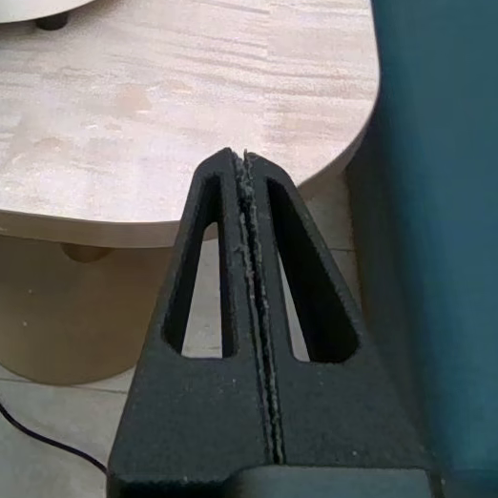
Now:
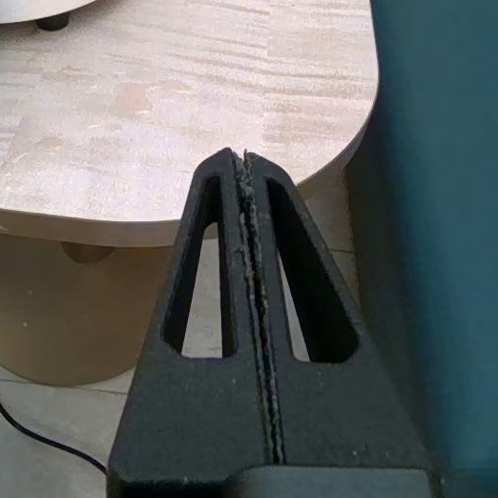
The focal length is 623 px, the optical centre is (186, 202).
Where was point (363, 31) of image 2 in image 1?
[363, 31]
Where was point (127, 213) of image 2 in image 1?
[126, 214]
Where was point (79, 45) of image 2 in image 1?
[78, 44]
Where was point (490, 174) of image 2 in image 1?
[491, 173]
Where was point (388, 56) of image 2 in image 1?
[389, 56]
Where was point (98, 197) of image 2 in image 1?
[97, 198]
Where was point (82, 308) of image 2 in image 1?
[82, 307]
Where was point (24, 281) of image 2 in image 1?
[23, 281]
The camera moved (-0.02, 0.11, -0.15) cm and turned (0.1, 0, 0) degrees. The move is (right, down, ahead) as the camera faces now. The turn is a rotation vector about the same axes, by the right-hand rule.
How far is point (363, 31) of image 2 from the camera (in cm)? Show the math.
Match in image 1: (363, 31)
Lens distortion: small
Corrected for the turn = (363, 31) rotated by (-0.1, 0, 0) degrees = (363, 32)
Parallax in y = 32 − 31 = 1 px, too small to triangulate
Depth by eye ≈ 39.2 cm
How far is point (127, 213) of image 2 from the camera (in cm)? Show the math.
Match in image 1: (126, 214)
Lens distortion: small
Corrected for the turn = (126, 214) rotated by (-0.1, 0, 0) degrees = (126, 215)
Parallax in y = 215 − 213 = 2 px, too small to triangulate
Depth by eye ≈ 29.1 cm
